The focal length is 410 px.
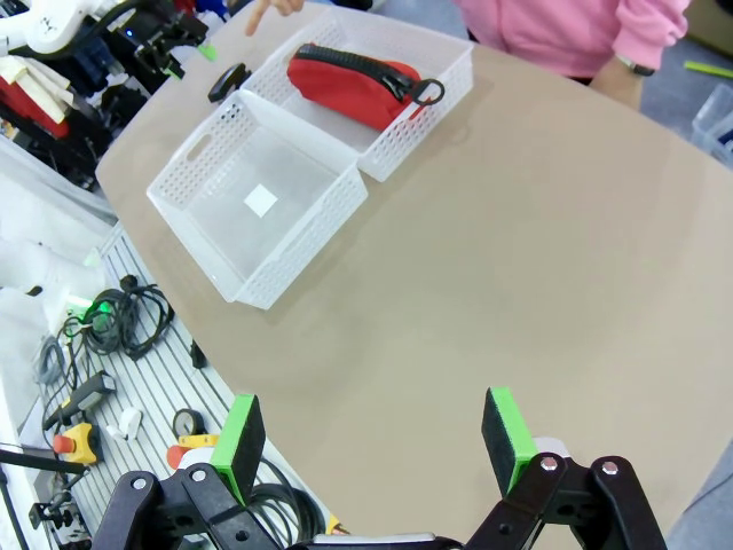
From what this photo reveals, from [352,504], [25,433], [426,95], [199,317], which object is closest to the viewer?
[352,504]

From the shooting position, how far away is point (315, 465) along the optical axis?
0.41 metres

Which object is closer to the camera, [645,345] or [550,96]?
[645,345]

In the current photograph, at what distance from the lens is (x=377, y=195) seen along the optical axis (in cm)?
50.5

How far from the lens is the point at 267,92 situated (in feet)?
1.99

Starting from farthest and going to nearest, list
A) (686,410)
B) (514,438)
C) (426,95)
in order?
1. (426,95)
2. (686,410)
3. (514,438)

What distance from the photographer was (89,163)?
89.06 inches

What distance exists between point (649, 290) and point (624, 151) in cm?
17.3

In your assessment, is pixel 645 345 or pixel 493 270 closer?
pixel 645 345

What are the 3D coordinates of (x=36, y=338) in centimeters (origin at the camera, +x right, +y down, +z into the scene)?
(-167.3, 28.2, 161.8)

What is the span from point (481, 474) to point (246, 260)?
38.9cm

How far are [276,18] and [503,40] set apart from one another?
1.622 ft

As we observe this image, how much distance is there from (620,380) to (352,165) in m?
0.35

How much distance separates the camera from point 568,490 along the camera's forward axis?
86 millimetres

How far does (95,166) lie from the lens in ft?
7.65

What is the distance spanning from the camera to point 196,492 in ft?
0.29

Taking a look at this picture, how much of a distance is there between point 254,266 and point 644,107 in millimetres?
1684

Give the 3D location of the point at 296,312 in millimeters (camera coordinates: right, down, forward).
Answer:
(-84, 35, 489)

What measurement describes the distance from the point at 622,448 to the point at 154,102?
1.07 metres

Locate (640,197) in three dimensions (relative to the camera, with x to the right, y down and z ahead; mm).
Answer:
(305, -95, 387)

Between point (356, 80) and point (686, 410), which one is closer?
point (686, 410)

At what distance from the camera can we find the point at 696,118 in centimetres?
110.9

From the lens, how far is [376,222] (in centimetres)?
49.2
